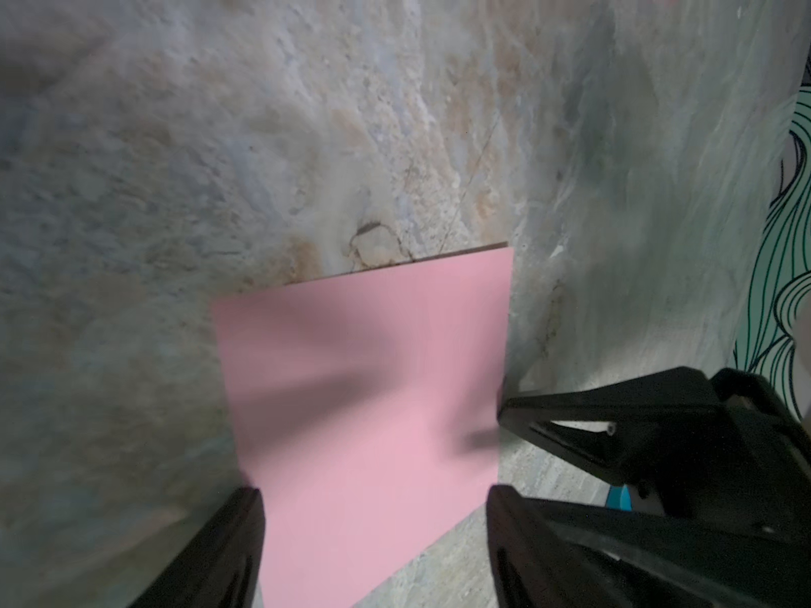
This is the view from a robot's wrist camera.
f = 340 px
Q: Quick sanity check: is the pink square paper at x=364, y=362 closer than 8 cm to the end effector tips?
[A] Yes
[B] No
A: [A] Yes
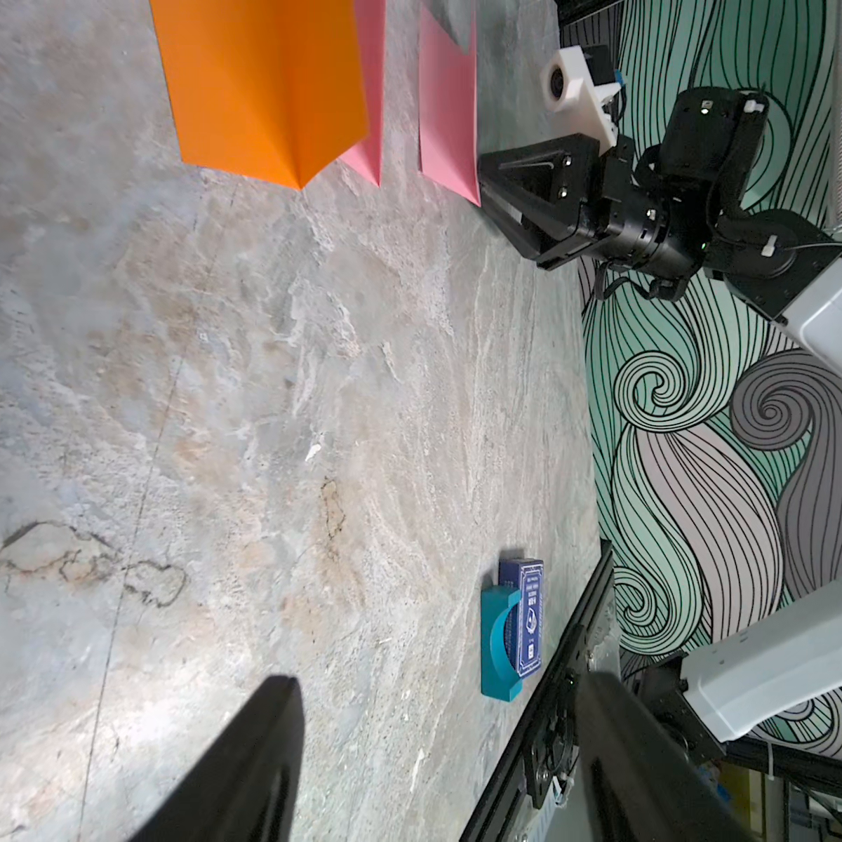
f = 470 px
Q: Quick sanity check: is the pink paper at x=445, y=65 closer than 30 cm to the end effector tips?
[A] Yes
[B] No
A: [B] No
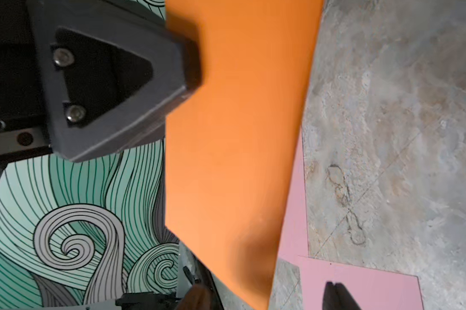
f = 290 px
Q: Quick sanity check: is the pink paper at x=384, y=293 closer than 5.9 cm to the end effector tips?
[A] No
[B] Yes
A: [A] No
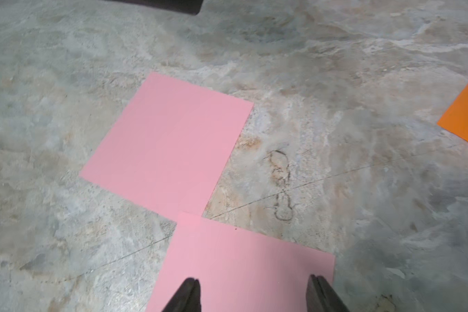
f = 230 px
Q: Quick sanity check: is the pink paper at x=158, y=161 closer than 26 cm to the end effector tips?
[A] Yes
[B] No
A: [A] Yes
